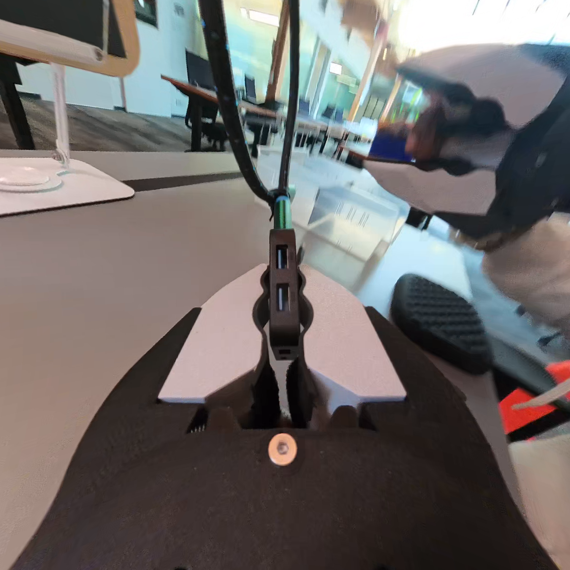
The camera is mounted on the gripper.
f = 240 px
Judging from the image, how far is the green HDMI plug @ (281, 213) from the grey table @ (123, 277) (centimeters)?
20.0 cm

Does point (363, 288) appear closer to the camera than the grey table @ (123, 277) in this picture? (Y/N)
N

Tell me the distance from the viewpoint to the green HDMI plug @ (281, 213). [centimeters]
12.4 cm

How far back from the lens is point (274, 240) (centimeters)?
11.1 cm

camera to point (242, 45) distance pls
[centimeters]
464.6 cm

For this image, determine the depth of the black switch @ (283, 321). [centimeters]
10.0 cm

